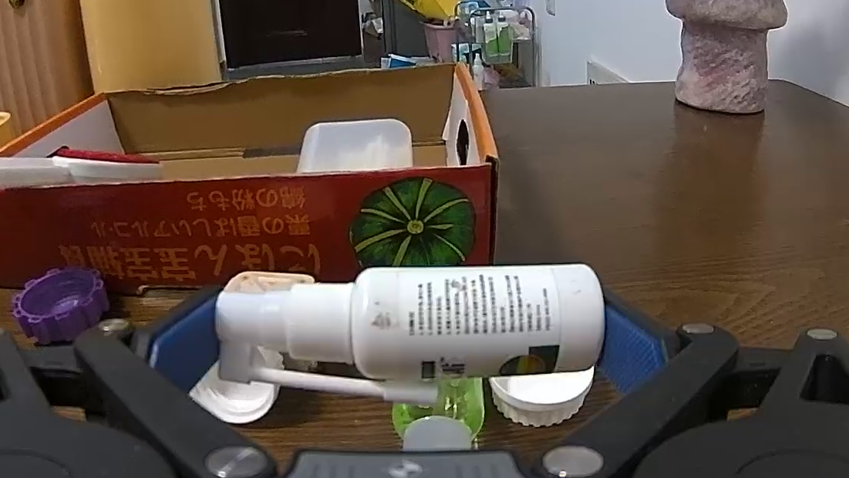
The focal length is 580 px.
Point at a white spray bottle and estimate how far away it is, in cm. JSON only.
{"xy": [453, 331], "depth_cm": 11.8}
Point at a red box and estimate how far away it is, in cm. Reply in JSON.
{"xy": [221, 235], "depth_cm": 27.3}
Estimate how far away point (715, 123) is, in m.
0.52
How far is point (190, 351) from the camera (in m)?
0.10
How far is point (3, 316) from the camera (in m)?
0.27
